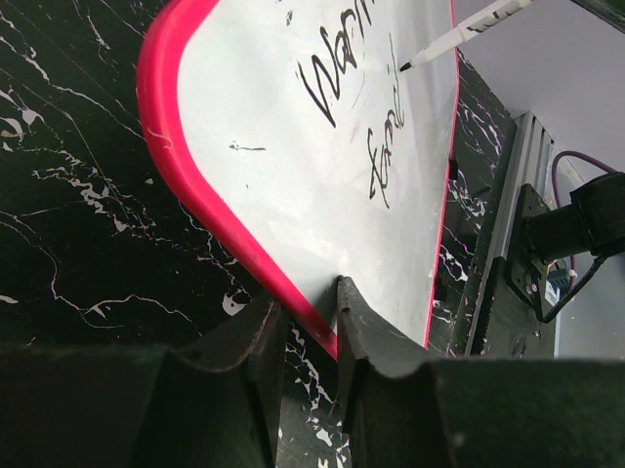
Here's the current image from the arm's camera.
How far is the point at <220, 220> from where the picture was taken? Roughly is fine.
8 cm
In this picture, how far from the camera is the point at <544, 255>? Roughly is fine.
49 cm
Who's farther from the camera here, the point at <579, 106> or the point at <425, 154>?
The point at <579, 106>
Find how much deeper the point at <558, 165> is than the point at <514, 187> in this image. Roughly is fine.
15 cm
What's the 3D distance the point at <544, 255> to the point at <558, 165>? Roughly is fine.
30 cm
Find the real distance, not the image one, between the point at <579, 106> and the point at <514, 187>. Roughly is fine.
26 cm
The point at <209, 244> is how far from the camera? Roughly is fine.
26 cm
how far is it the point at <425, 154> to the point at <209, 244>
Roughly is fine.
17 cm
